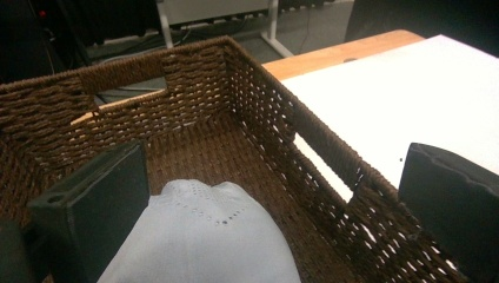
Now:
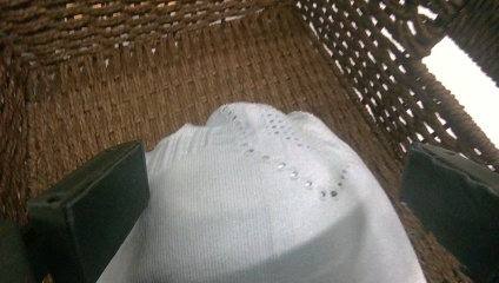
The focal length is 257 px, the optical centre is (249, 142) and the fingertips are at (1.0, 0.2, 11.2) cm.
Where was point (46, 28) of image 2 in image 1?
[60, 145]
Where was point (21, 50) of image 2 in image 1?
[41, 161]
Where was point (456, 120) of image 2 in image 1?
[313, 175]
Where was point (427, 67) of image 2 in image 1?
[297, 146]
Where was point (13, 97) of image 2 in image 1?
[32, 194]
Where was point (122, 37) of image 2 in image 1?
[111, 144]
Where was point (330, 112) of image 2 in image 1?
[256, 180]
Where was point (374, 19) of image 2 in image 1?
[268, 120]
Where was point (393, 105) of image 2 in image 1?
[290, 170]
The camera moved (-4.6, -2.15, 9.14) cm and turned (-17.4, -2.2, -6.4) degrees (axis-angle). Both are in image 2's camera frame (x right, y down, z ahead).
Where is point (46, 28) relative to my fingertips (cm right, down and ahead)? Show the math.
In image 1: (60, 145)
Lens distortion: small
With the camera's turn undone = (60, 145) rotated by (17.4, 2.2, 6.4) degrees = (70, 44)
Parallax in x = 70 - 46 = 24 px
Pixels from centre = 70 - 249 = -179 px
Depth = (focal length · move right - pixels from centre · move ahead) / parallax = (257 · (-4.6) - (-179) · 9.14) / 24 = (-1182.2 - (-1636.06)) / 24 = 453.86 / 24 = 18.9 cm
Right of the camera ≈ -15.2 cm
Down from the camera ≈ -8.5 cm
From the fingertips = (right, down, depth) - fingertips = (-15.2, -8.5, 18.9) - (1.0, 0.2, 11.2) = (-16.2, -8.7, 7.7) cm
Between the fingers? no
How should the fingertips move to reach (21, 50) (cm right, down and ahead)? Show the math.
In image 1: (41, 161)
Lens distortion: small
With the camera's turn undone = (41, 161) rotated by (17.4, 2.2, 6.4) degrees = (53, 59)
Parallax in x = 53 - 21 = 32 px
Pixels from centre = 53 - 249 = -196 px
Depth = (focal length · move right - pixels from centre · move ahead) / parallax = (257 · (-4.6) - (-196) · 9.14) / 32 = (-1182.2 - (-1791.44)) / 32 = 609.24 / 32 = 19.0 cm
Right of the camera ≈ -17.0 cm
Down from the camera ≈ -6.9 cm
From the fingertips = (right, down, depth) - fingertips = (-17.0, -6.9, 19.0) - (1.0, 0.2, 11.2) = (-18.0, -7.1, 7.8) cm
Between the fingers? no
